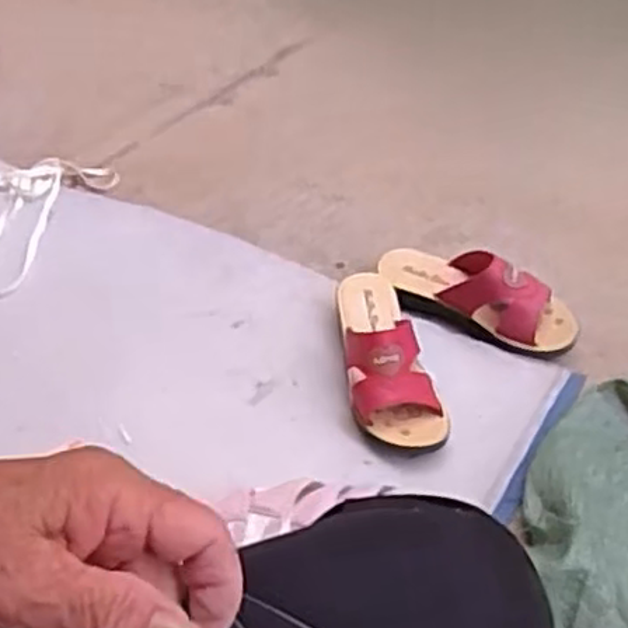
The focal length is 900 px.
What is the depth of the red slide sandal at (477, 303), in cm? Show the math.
Endpoints: (382, 256), (578, 336)
Real size: about 23.1 cm
Size in pixels = sqrt((578 - 382)^2 + (336 - 256)^2) = 212 px
Distance from the camera = focal length * real size / size in pixels = 900 * 23.1 / 212 = 98.1 cm
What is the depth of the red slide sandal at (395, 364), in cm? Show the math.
Endpoints: (347, 276), (416, 454)
Real size: about 19.6 cm
Size in pixels = sqrt((416 - 347)^2 + (454 - 276)^2) = 191 px
Distance from the camera = focal length * real size / size in pixels = 900 * 19.6 / 191 = 92.4 cm
